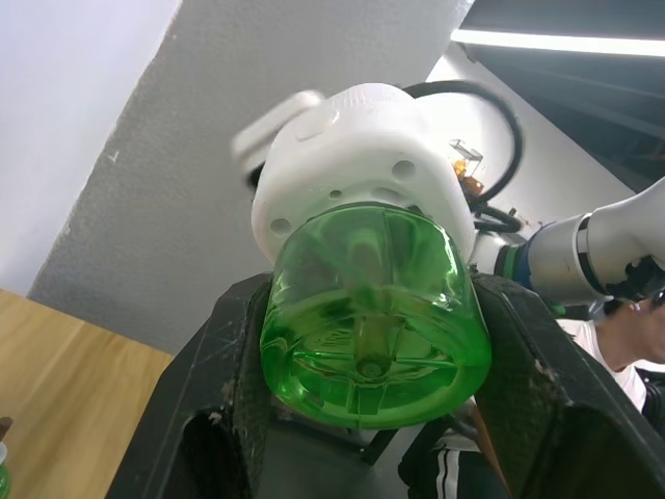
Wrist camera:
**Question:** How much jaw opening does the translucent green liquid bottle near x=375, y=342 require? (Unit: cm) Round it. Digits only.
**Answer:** 4

